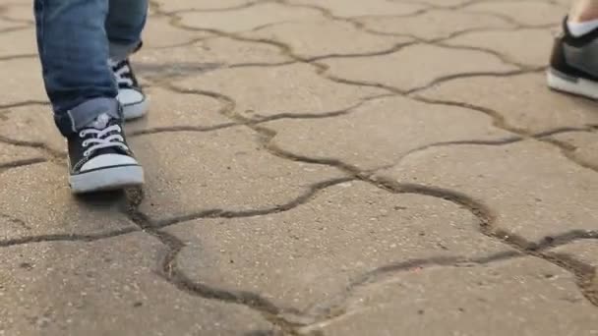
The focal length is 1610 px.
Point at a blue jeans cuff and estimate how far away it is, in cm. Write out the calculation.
Pixel: (87, 114)
Edge pixels: (56, 125), (119, 103)
Span in the image = √((119 − 56)² + (125 − 103)²) = 67 px
Real span ≈ 6.1 cm
Depth = focal length × real span ÷ span in the image = 1610 × 6.1 ÷ 67 = 146.6 cm
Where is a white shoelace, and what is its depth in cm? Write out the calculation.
Pixel: (102, 140)
Edge pixels: (83, 141), (122, 137)
Span in the image = √((122 − 83)² + (141 − 137)²) = 39 px
Real span ≈ 3.6 cm
Depth = focal length × real span ÷ span in the image = 1610 × 3.6 ÷ 39 = 148.6 cm
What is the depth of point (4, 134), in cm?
160.8
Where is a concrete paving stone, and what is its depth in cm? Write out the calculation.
Pixel: (327, 244)
Edge pixels: (179, 261), (507, 247)
Span in the image = √((507 − 179)² + (261 − 247)²) = 328 px
Real span ≈ 27.3 cm
Depth = focal length × real span ÷ span in the image = 1610 × 27.3 ÷ 328 = 134.0 cm
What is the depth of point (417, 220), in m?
1.386
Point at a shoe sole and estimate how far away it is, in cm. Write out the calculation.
Pixel: (107, 179)
Edge pixels: (70, 184), (143, 174)
Span in the image = √((143 − 70)² + (184 − 174)²) = 74 px
Real span ≈ 6.5 cm
Depth = focal length × real span ÷ span in the image = 1610 × 6.5 ÷ 74 = 141.4 cm
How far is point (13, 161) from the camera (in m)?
1.524
